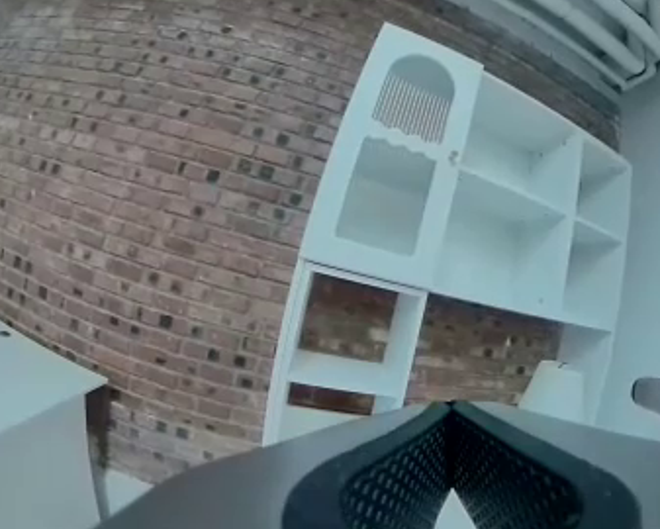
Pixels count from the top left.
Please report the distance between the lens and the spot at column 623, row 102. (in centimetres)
Approx. 98.6 centimetres.

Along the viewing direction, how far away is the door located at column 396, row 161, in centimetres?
Approx. 67.9 centimetres.

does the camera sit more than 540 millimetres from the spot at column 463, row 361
Yes.

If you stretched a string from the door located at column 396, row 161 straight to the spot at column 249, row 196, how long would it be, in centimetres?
Approx. 49.5 centimetres.

